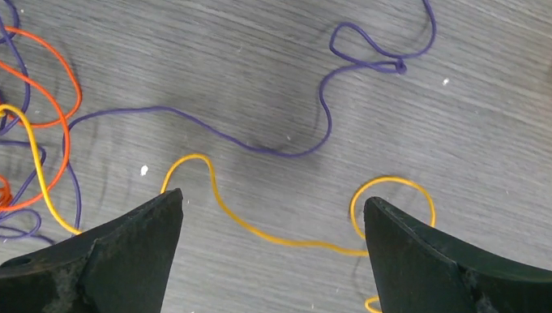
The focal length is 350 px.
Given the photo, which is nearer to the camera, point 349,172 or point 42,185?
point 42,185

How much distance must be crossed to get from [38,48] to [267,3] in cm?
11.7

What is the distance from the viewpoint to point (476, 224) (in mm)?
215

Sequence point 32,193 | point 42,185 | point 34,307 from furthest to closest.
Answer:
point 32,193 → point 42,185 → point 34,307

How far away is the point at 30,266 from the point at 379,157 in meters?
0.172

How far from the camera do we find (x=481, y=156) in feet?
0.670

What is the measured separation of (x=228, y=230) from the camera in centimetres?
20.7

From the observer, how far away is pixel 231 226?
206mm

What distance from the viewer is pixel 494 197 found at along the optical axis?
0.693 ft

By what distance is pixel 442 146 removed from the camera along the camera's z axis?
0.201 meters

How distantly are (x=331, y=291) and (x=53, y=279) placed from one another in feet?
0.611

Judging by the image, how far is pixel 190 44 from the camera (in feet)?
0.590

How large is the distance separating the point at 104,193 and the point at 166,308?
0.082m

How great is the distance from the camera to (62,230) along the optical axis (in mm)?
200

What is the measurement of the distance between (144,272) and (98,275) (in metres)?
0.029

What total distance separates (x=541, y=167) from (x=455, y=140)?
0.059 m

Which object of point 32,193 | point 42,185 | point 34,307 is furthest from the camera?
point 32,193

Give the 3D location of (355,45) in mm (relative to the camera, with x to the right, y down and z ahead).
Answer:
(42, -58, 184)

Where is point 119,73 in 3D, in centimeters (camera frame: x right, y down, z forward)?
(-8.1, -4.3, 18.1)

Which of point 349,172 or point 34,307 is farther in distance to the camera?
point 349,172

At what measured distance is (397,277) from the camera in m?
0.106

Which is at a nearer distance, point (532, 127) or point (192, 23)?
point (192, 23)

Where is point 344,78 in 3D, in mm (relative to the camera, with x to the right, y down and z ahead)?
(36, -42, 188)
